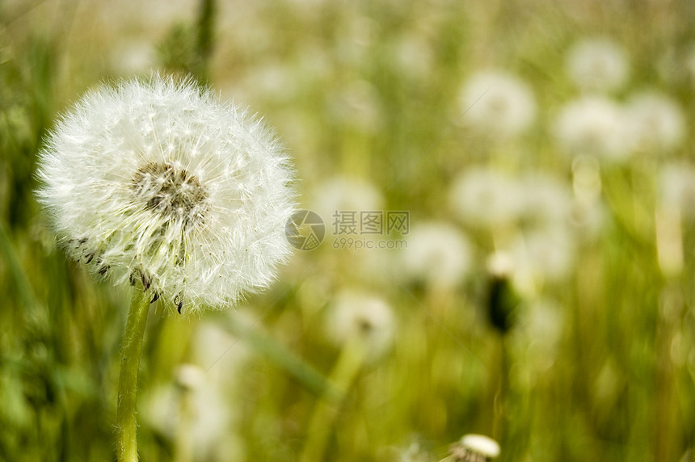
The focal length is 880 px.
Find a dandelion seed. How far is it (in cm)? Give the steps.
Pixel: (169, 192)
Edges: (52, 132), (288, 255)
Size in the image = √((288 − 52)² + (255 − 132)²) = 266 px
Real size ≈ 5.0 cm
Distance from the camera = focal length × real size ÷ size in the image = 880 × 5.0 ÷ 266 = 16.5 cm
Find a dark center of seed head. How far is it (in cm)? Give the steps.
Pixel: (170, 192)
Edges: (135, 173), (204, 211)
Size in the image = √((204 − 135)² + (211 − 173)²) = 79 px
Real size ≈ 1.5 cm
Distance from the camera = focal length × real size ÷ size in the image = 880 × 1.5 ÷ 79 = 16.7 cm
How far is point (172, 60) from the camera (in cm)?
19.7
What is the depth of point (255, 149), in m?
0.169
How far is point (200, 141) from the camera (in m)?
0.168
